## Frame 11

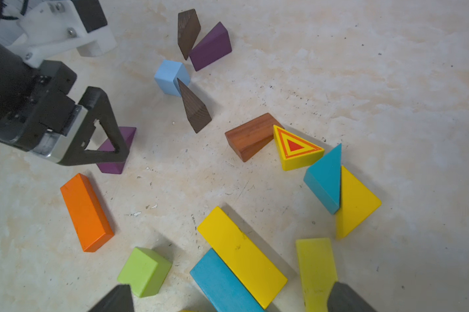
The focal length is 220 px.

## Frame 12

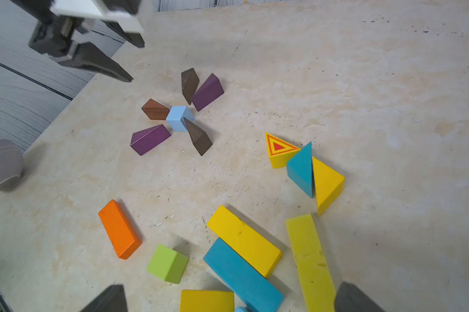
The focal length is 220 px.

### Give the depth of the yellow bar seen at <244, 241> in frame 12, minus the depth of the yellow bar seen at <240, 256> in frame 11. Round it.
4cm

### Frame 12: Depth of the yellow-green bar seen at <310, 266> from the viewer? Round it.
roughly 21cm

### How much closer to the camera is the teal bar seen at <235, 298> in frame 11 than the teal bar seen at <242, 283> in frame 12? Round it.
4cm

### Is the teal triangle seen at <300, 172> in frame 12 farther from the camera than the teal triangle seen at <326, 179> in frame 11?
yes

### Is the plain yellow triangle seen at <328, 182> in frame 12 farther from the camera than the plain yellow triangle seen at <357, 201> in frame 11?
yes

